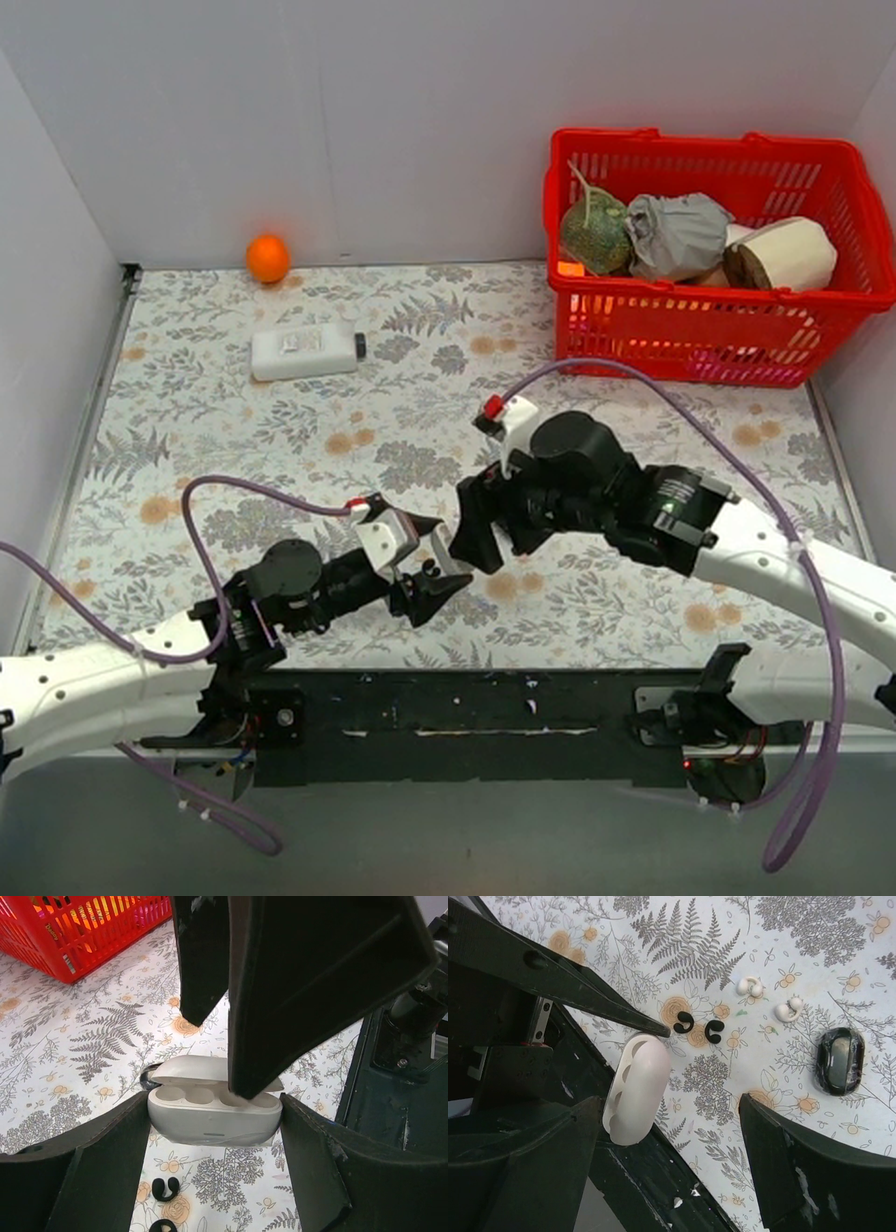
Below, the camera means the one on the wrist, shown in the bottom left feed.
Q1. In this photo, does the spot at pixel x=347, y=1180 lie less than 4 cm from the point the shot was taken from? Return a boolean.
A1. False

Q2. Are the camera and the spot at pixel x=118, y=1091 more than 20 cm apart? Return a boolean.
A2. True

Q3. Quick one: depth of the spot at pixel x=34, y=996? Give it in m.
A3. Approximately 0.457 m.

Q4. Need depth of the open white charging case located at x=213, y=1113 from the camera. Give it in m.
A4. Approximately 0.126 m.

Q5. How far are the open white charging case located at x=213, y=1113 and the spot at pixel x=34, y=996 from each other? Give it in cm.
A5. Approximately 47.3 cm.

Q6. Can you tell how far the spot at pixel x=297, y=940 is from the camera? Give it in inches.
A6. Approximately 3.1 in.

